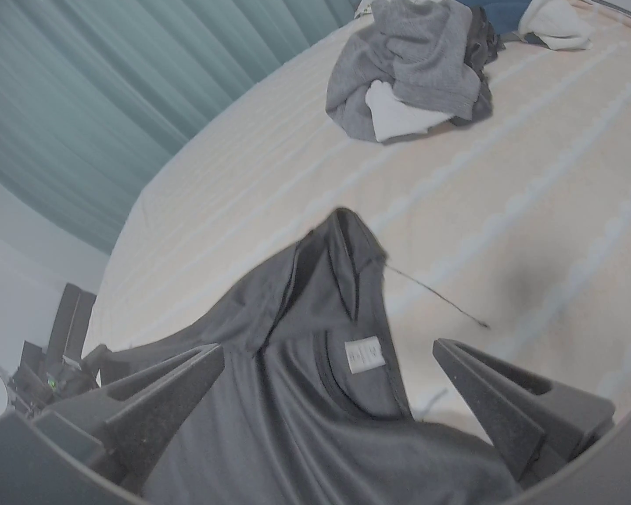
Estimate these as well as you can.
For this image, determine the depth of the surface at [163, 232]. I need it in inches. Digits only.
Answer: 21.5
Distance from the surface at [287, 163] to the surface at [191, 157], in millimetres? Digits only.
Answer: 667
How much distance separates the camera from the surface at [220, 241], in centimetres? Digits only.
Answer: 35.8
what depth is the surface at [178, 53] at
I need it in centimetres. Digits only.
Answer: 86.0
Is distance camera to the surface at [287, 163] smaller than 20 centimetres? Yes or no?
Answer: No.
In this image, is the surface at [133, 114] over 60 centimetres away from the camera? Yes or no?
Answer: Yes.
